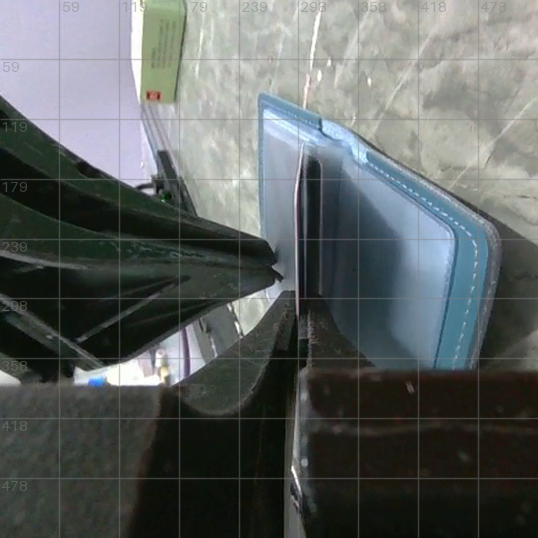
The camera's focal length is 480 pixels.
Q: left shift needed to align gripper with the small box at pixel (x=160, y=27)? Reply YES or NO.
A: YES
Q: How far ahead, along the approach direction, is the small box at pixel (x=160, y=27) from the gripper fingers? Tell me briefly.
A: 28.8 centimeters forward.
